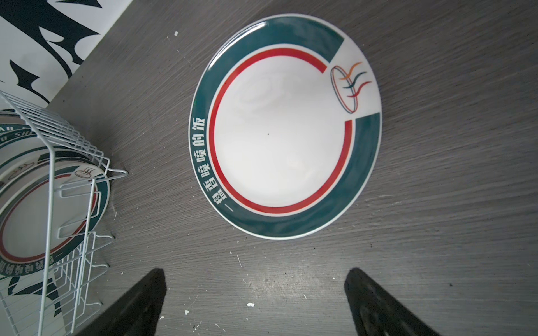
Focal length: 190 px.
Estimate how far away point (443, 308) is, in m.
0.165
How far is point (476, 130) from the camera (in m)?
0.149
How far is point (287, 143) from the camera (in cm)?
19.8
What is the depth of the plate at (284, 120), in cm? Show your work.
Real size ≈ 20.1 cm
Opposite edges: (189, 126), (381, 126)
Size in the image = 381 - 189 = 192 px
Depth = focal length × real size / size in the image = 190 × 20.1 / 192 = 19.9 cm
